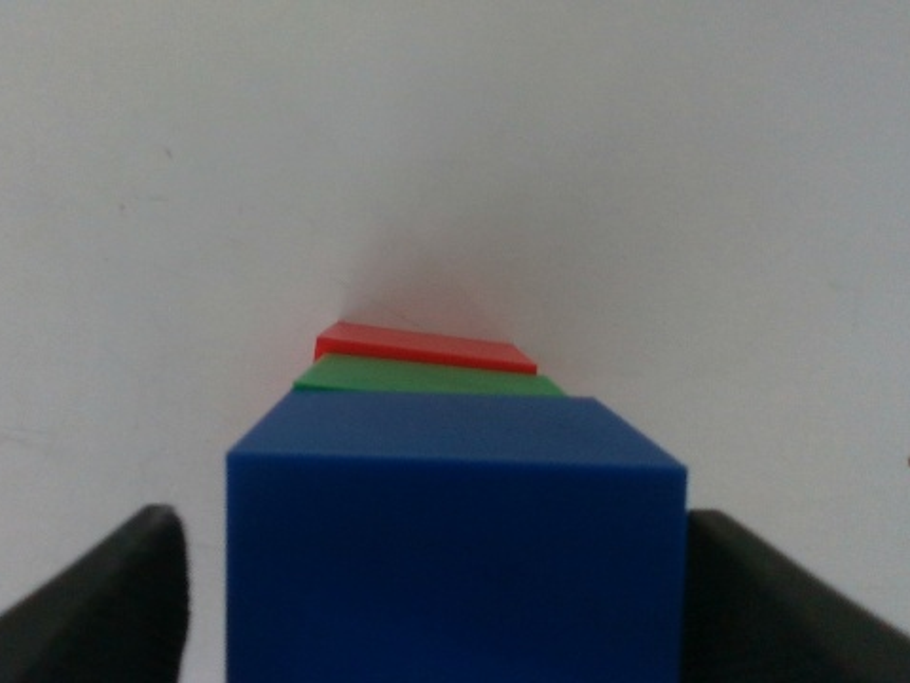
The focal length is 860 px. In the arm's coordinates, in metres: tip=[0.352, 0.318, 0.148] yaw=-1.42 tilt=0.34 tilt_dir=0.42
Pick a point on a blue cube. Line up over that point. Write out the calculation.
Blue cube: pixel (452, 551)
Going straight down, the gripper lands at: (429, 568)
Error right in the image: about 0.003 m
Error up in the image: about 0.008 m
Image right, in the arm's axes = (cos(yaw), sin(yaw)) = (cos(-1.42), sin(-1.42)) = (0.150, -0.989)
Image up, in the arm's axes = (-sin(yaw), cos(yaw)) = (0.989, 0.150)
Move = error right * image right + error up * image up = 0.003 * (0.150, -0.989) + 0.008 * (0.989, 0.150) = (0.008, -0.002) m
Target = tip + move = (0.352, 0.318) + (0.008, -0.002) = (0.360, 0.316) m
Distance to move = sqrt(0.008^2 + (-0.002)^2) = 0.008 m
Lined up to begin with (within 0.02 m)? 0.008 < 0.02, so yes
